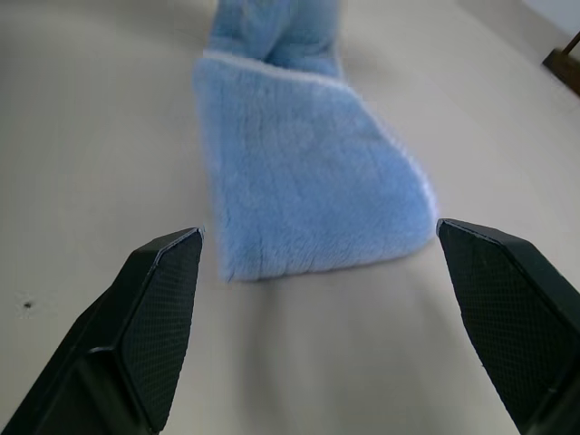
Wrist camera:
Q: How far into the scene is the surface at (313, 380), counting from the camera in cm? Number only.
A: 13.9
Q: Depth check: which is nearer the camera, the surface at (402, 180) or the surface at (343, 394)?
A: surface at (343, 394)
Q: How do the surface at (119, 339) and the surface at (217, 238) compare, which is closer to the camera?
A: surface at (119, 339)
Q: Depth check: is the surface at (331, 254) in front of the surface at (486, 237) from the camera's point of view?
A: No.
Q: Measure the surface at (486, 237) to the surface at (217, 238), straight line. Use cm. Number only.
A: 11.4
